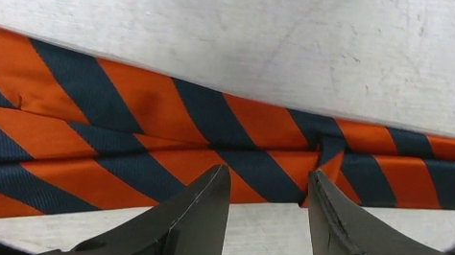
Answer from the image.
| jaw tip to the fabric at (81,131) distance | 94mm |
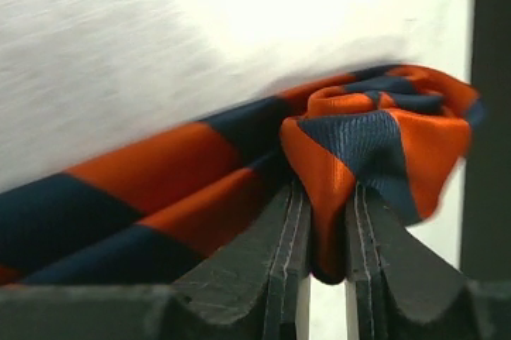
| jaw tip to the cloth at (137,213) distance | 49mm |
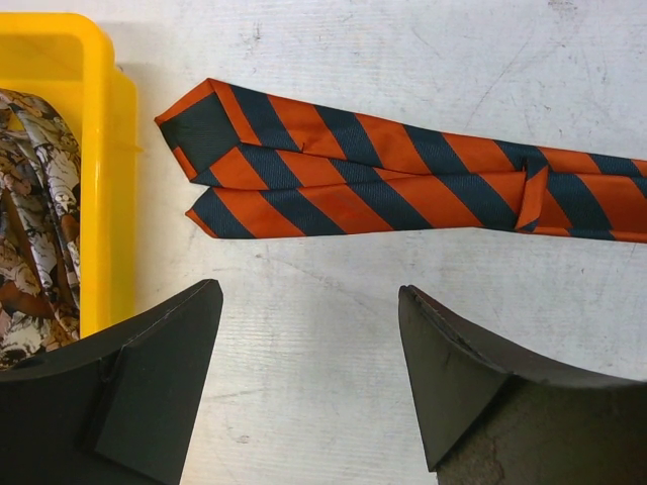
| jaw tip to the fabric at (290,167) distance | 134mm |
